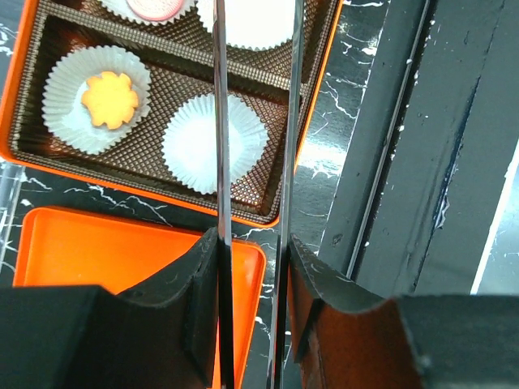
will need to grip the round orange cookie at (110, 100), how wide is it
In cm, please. 3.7 cm
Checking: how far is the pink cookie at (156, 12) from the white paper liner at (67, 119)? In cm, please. 10.5 cm
